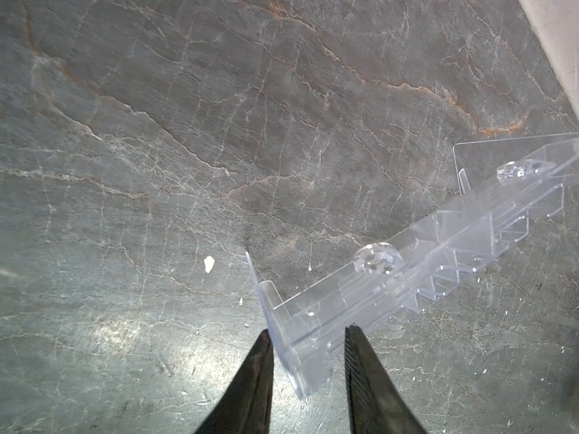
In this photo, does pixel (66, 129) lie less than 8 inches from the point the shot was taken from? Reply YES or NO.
YES
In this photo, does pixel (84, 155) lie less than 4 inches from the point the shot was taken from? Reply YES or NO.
NO
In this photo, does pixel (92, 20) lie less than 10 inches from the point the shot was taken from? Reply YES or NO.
YES
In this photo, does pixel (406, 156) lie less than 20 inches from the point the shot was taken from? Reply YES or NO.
YES
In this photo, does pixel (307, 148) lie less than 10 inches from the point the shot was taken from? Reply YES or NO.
YES
